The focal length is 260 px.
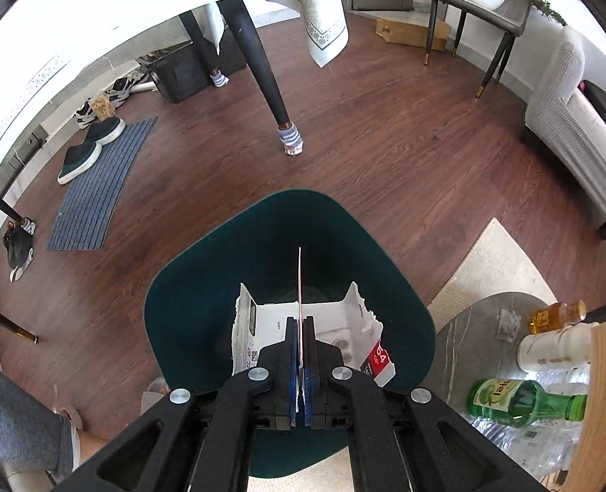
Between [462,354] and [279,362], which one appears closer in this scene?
[279,362]

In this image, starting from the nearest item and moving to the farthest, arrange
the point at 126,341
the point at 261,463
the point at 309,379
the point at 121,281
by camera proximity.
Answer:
1. the point at 309,379
2. the point at 261,463
3. the point at 126,341
4. the point at 121,281

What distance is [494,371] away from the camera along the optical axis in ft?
0.93

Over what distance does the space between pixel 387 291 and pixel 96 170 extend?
3.451 feet

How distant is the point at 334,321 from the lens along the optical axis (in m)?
0.14

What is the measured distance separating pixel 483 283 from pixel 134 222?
89.8cm

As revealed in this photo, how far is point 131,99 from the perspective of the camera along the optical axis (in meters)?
0.92

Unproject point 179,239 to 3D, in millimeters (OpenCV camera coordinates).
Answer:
(-294, -19, 558)

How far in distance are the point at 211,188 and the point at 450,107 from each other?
88.9cm

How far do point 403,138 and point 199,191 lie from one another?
592 millimetres

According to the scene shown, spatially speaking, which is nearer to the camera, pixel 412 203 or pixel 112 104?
pixel 412 203

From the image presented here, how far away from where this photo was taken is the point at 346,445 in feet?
0.49

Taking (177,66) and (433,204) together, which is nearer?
(433,204)

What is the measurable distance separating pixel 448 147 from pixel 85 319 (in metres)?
1.16

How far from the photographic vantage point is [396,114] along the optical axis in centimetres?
70.8

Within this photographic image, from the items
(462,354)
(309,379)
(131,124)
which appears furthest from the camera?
(131,124)

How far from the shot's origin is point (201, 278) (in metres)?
0.27

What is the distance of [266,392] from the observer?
73mm

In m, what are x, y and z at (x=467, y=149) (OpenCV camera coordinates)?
(0.524, -0.312, 0.644)

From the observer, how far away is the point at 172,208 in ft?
1.96

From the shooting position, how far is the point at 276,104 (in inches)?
19.70

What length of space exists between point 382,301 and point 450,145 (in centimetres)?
65.5

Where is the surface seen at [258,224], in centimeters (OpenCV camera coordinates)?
(-4.6, -2.2, 26.3)
